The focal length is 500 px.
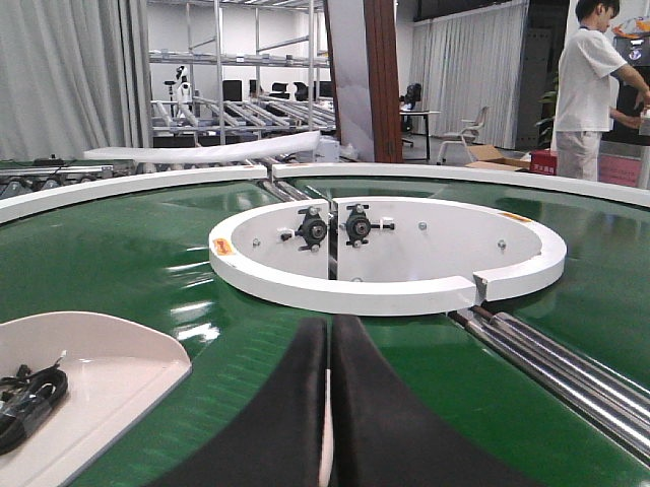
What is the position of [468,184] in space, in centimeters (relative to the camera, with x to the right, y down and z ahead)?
(45.7, -13.6, 162.4)

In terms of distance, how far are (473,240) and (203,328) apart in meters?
0.683

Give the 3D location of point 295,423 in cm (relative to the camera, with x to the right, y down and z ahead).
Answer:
(-0.5, 3.0, 7.6)

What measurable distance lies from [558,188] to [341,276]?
0.751m

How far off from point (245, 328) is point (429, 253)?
25.21 inches

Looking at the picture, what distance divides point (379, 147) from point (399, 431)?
212.0 cm

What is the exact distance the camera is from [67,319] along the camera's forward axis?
1.807 ft

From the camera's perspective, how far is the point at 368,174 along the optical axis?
1720mm

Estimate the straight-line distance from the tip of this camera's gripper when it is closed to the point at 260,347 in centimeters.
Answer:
49.8

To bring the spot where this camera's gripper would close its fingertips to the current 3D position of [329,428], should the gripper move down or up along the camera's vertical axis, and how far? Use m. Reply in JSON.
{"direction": "down", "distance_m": 0.146}

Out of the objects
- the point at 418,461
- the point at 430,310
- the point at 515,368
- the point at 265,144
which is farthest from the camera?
the point at 265,144

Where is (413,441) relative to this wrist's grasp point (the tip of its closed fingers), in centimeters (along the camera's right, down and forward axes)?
(1.2, 0.0, -5.1)

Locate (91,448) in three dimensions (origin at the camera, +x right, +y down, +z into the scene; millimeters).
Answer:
(-199, 190, 429)

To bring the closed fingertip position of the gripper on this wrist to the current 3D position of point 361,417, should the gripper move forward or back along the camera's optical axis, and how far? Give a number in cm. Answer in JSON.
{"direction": "back", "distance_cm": 3.8}

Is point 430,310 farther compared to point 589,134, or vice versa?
point 589,134

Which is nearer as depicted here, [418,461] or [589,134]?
[418,461]

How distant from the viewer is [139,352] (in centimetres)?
56.0

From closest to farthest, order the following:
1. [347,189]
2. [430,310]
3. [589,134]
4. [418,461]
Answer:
[418,461] < [430,310] < [347,189] < [589,134]

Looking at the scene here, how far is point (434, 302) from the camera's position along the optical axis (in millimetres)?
674

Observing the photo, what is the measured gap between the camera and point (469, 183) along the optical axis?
1648 mm

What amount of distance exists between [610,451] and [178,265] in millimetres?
663

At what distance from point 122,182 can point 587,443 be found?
4.102ft

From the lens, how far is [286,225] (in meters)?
1.111

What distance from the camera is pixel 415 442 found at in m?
0.069

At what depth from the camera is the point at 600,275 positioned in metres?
0.849

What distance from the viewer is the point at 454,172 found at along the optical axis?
1.704 metres

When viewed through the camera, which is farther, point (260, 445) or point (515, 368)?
point (515, 368)
